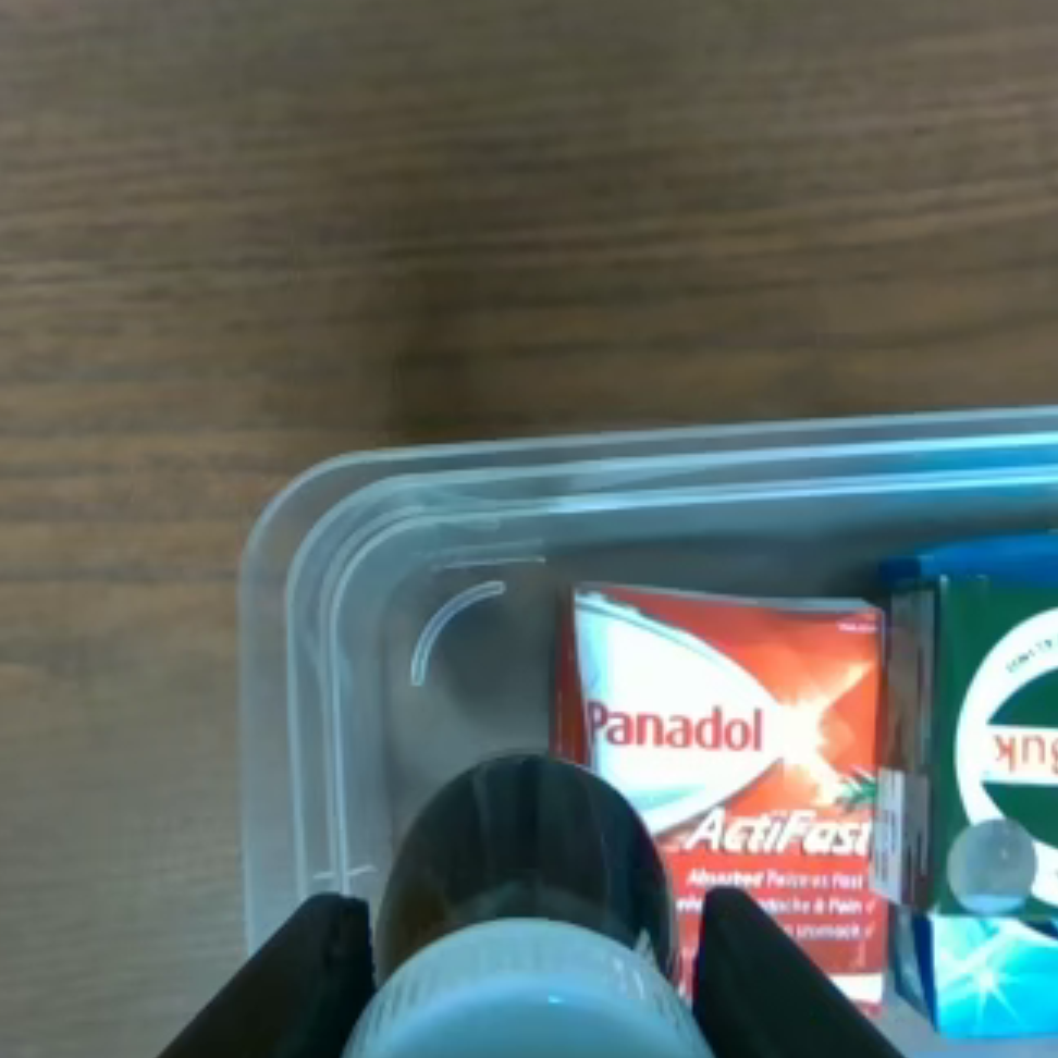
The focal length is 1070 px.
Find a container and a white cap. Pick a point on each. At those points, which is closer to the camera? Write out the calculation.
Container: at (419, 553), depth ≈ 25.1 cm
White cap: at (530, 1046), depth ≈ 7.3 cm
Comparison: 7.3 < 25.1
Closer: white cap
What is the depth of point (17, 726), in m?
0.245
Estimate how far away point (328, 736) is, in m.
0.162
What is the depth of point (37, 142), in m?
0.253
